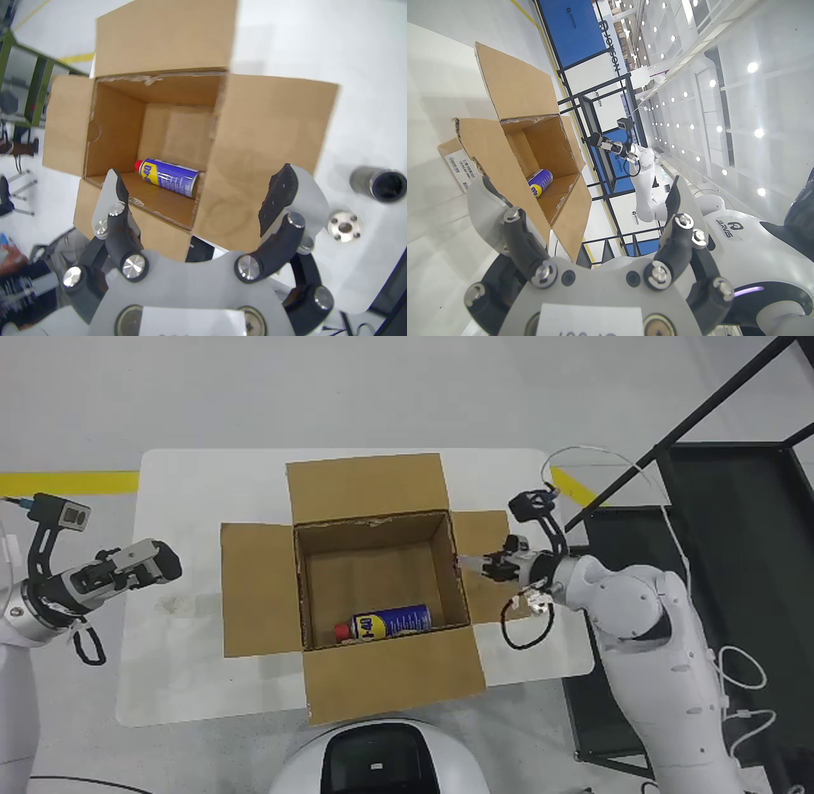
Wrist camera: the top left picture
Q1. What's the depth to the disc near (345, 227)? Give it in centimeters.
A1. Estimated at 25.9 cm.

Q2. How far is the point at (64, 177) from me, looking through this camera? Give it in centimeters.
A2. 175.5 cm.

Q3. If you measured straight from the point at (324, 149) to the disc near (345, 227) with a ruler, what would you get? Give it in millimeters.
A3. roughly 150 mm

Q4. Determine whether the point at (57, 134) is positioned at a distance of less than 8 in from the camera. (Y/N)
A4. N

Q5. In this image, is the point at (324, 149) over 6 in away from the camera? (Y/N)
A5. Y

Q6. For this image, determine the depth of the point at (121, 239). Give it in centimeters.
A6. The camera is 6.7 cm from the point at (121, 239).

